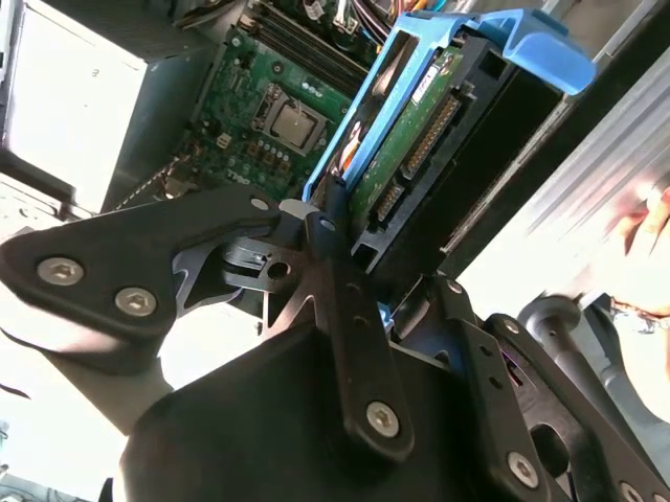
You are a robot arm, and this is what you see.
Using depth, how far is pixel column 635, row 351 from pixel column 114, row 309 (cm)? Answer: about 68.1 centimeters
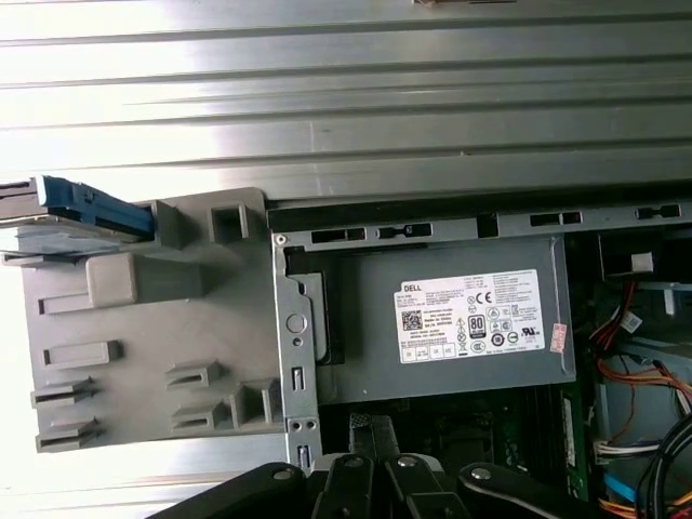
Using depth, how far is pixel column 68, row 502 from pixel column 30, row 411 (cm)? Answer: about 8.6 centimeters
